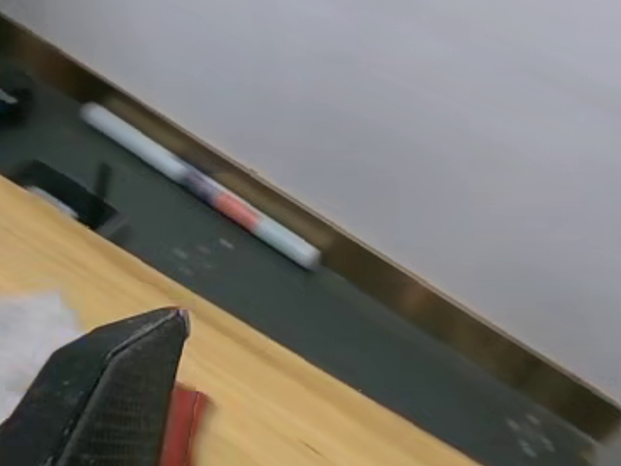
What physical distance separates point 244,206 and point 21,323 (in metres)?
0.913

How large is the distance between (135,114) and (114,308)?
1.011m

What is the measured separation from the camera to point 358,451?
34.5 centimetres

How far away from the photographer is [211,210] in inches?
51.15

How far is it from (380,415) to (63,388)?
308 mm

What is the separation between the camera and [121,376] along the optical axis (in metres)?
0.080

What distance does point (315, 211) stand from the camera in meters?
1.213

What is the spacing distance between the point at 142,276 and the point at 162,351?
311 millimetres

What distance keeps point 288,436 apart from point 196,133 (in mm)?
991

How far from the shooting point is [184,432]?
1.085 feet

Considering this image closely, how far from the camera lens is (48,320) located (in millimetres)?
359

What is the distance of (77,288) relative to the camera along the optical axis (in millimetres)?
382

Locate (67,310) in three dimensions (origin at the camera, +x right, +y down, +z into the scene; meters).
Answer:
(-0.131, 0.042, 0.366)

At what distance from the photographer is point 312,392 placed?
1.200 feet

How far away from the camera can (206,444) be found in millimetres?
330

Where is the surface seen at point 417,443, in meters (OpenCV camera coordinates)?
(0.058, 0.115, 0.356)

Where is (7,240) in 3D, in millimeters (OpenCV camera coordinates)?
(-176, 5, 397)
